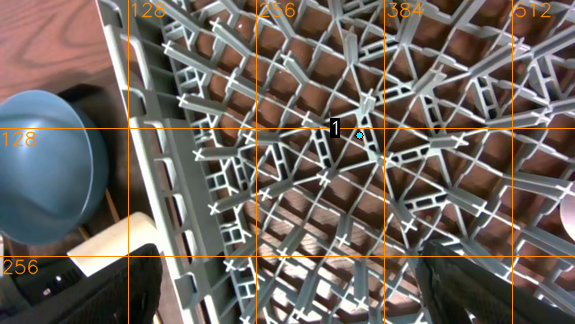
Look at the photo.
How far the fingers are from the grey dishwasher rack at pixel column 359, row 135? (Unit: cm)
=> From the end effector fingertips to the grey dishwasher rack at pixel column 359, row 135 it is 23.9cm.
